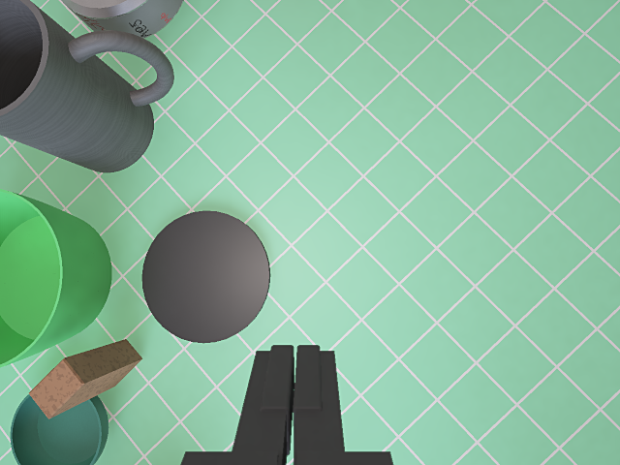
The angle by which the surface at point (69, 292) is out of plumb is 4 degrees.
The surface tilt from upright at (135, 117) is 0 degrees.
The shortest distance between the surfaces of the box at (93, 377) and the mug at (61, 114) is 11.5 cm.
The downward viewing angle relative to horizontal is 82 degrees.
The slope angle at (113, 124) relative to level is 90 degrees.
